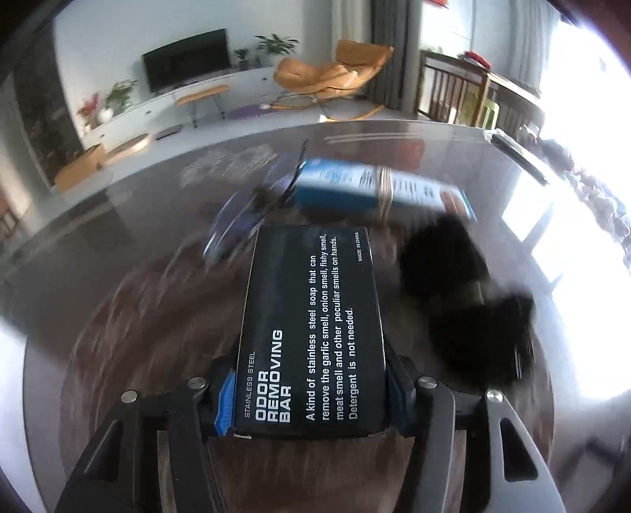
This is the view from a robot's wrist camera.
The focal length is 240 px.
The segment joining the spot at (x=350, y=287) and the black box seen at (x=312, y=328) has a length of 2.3 cm.
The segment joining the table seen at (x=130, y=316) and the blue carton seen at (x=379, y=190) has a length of 20.2 cm.
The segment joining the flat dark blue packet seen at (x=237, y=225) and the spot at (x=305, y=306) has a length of 11.4 cm.
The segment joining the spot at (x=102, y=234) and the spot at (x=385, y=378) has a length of 28.8 cm.
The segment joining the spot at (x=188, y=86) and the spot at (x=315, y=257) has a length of 250.0 cm.
